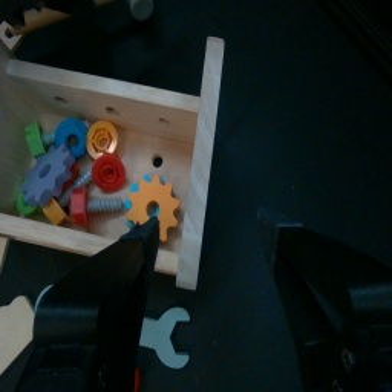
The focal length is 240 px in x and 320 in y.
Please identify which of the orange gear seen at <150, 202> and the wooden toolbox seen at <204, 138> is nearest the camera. the wooden toolbox
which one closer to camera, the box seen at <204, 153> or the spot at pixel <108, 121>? the box seen at <204, 153>
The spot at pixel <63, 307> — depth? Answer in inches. 2.8 inches
